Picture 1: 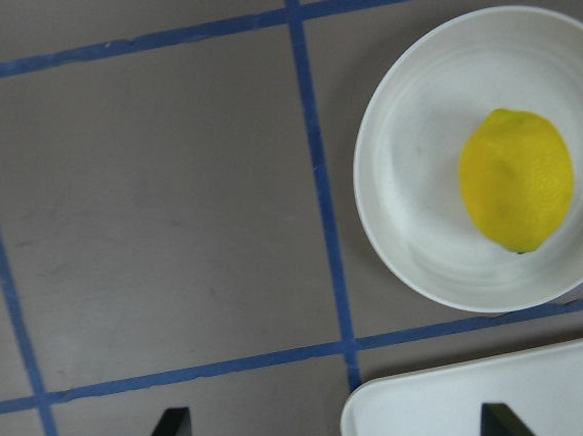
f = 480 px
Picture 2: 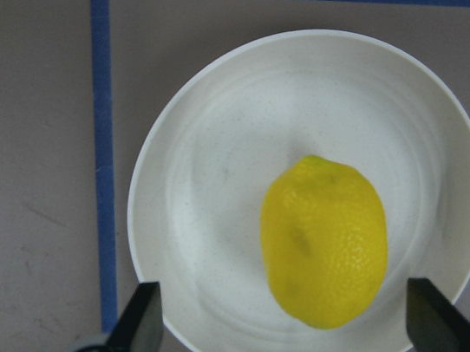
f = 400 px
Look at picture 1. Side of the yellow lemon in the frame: right.
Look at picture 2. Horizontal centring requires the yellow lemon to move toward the left.
